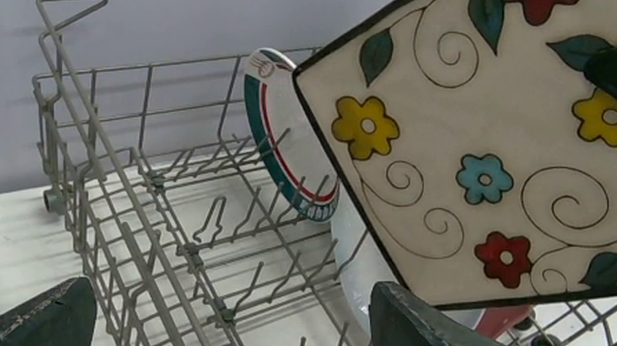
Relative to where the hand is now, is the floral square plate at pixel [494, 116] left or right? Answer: Right
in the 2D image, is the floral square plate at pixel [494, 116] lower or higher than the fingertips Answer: Higher
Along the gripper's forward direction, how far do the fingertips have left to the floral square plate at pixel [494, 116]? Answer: 16.7cm
